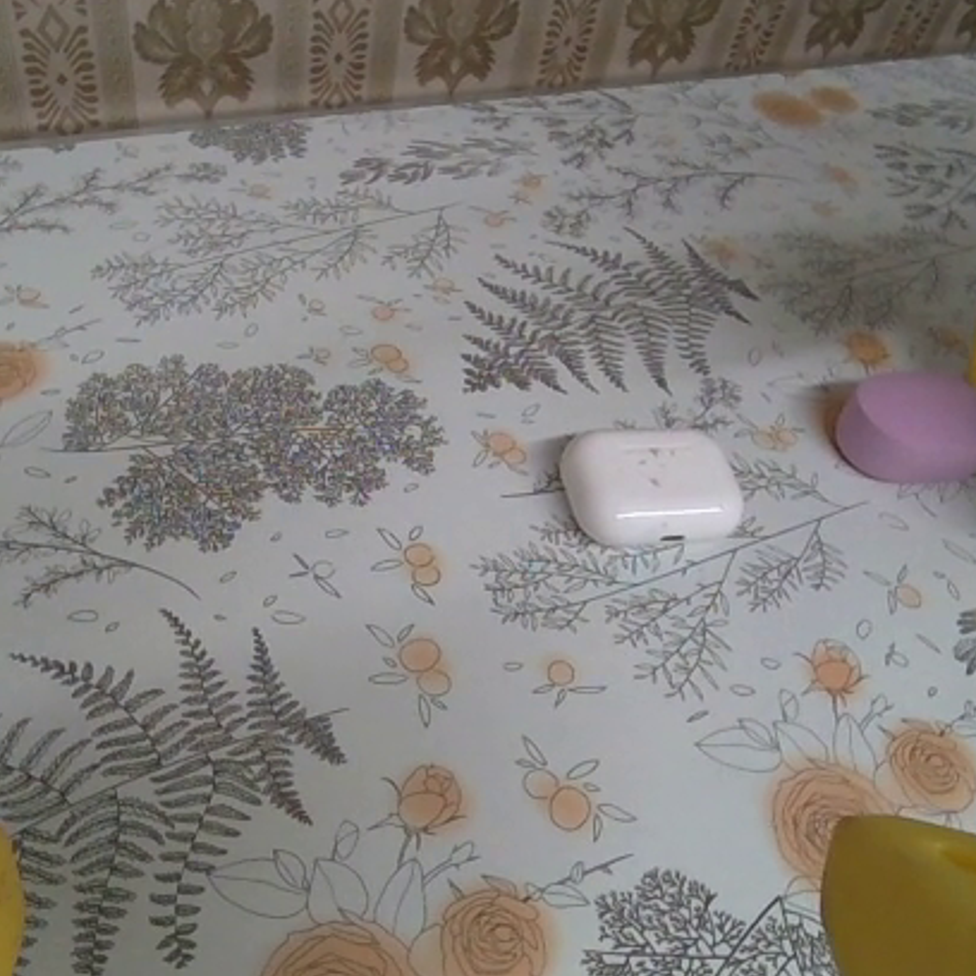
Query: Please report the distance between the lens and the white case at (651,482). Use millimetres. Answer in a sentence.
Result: From where the picture was taken, the white case at (651,482) is about 308mm away.
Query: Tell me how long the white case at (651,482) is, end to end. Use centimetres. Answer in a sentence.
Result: Based on the photo, the length of the white case at (651,482) is estimated at 6cm.
